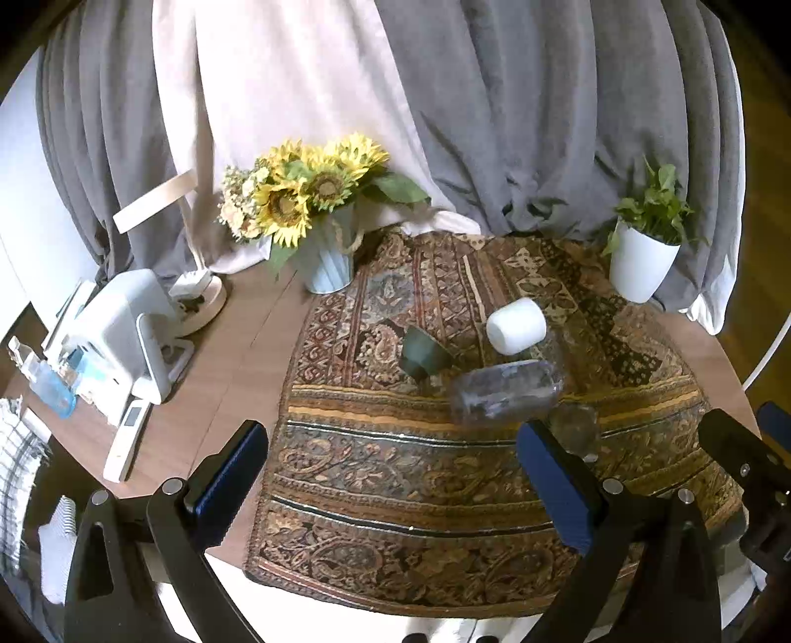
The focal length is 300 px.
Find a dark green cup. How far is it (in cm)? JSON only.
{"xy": [423, 352], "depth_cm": 36.0}
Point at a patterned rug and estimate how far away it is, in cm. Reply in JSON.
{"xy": [395, 470], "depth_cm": 30.8}
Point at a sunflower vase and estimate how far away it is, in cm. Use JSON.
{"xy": [327, 261], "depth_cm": 49.7}
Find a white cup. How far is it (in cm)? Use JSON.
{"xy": [516, 325], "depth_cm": 37.3}
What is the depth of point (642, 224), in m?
0.365
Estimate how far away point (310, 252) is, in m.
0.473
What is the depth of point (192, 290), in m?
0.525
